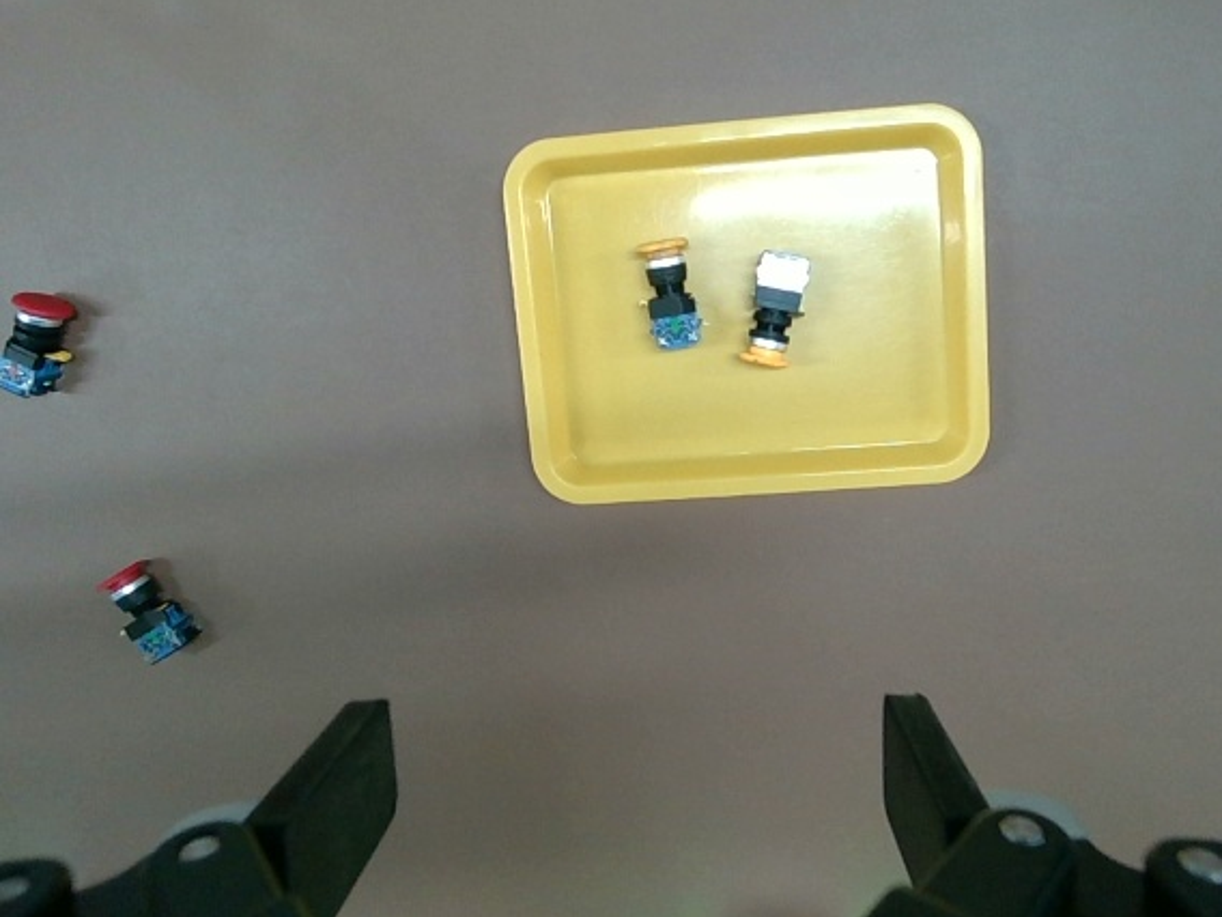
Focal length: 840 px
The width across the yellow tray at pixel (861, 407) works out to 33 centimetres.
